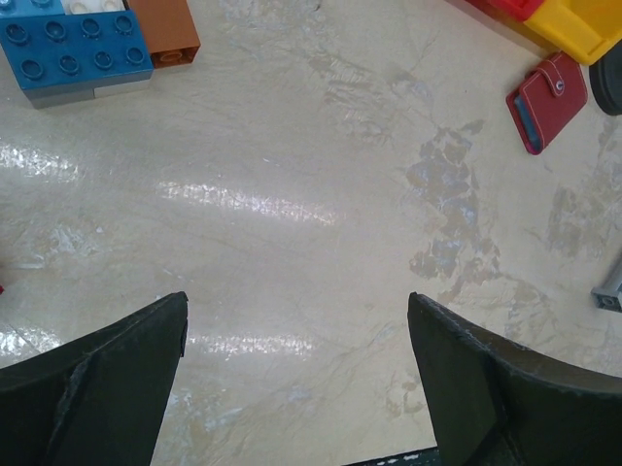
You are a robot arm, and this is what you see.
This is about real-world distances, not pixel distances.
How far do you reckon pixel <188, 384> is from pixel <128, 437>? 17.8 cm
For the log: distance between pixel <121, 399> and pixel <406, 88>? 32.5 cm
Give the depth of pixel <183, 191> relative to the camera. 25.5 cm
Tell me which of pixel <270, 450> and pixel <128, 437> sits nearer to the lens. pixel <128, 437>
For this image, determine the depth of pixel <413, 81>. 34.0 cm
